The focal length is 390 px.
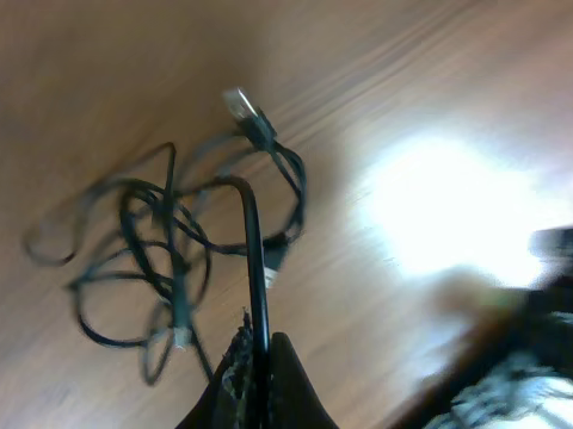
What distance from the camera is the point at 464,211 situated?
38.6 centimetres

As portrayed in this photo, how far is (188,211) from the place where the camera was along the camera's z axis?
298 millimetres

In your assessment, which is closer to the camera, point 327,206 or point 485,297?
point 327,206

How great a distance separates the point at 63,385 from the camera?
0.295 m

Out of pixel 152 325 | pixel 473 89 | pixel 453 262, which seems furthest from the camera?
pixel 453 262

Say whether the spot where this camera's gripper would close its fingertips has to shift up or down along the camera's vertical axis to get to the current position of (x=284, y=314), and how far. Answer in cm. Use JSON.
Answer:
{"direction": "down", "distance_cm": 5.5}

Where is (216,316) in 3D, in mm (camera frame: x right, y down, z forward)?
(-59, 86, 324)

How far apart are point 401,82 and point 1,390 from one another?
0.402m

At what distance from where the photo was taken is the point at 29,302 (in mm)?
274

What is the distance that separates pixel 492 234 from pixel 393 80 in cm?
19.4

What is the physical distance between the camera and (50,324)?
0.926 feet

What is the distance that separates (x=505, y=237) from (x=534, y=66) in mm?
170

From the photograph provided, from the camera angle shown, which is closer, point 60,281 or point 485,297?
point 60,281

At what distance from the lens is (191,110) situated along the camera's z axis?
0.284 m

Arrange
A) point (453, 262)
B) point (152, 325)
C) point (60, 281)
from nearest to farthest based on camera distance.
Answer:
1. point (60, 281)
2. point (152, 325)
3. point (453, 262)

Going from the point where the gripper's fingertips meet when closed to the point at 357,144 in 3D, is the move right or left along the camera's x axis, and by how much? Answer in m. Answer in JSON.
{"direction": "right", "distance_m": 0.065}

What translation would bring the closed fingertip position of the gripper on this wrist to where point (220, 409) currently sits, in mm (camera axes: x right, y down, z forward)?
(-5, -4, -36)

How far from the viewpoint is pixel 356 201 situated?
345 mm

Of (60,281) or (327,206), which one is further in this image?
(327,206)

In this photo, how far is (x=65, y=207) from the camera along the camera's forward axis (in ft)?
0.884

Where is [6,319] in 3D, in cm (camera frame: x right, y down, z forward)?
(-20.4, 7.7, 27.1)

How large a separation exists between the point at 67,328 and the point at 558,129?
1.606 ft

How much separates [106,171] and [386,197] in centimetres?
23.4

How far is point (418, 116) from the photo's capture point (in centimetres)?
34.6

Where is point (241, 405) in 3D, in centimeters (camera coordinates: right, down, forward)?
(-0.7, 3.1, 6.1)

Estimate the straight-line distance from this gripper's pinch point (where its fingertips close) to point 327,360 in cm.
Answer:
29.8

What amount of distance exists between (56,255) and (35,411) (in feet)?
0.424
